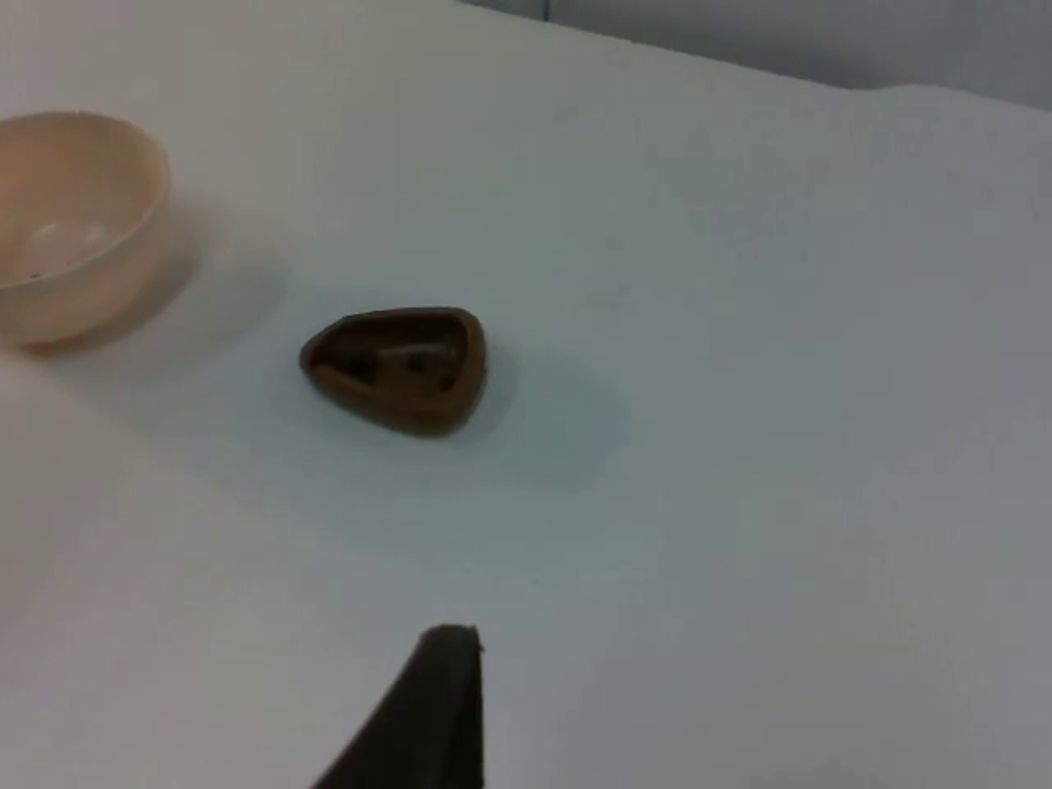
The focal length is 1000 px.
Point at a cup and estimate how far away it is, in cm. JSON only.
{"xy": [396, 370], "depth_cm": 52.1}
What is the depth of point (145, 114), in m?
0.679
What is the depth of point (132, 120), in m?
0.674
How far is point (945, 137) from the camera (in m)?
0.661
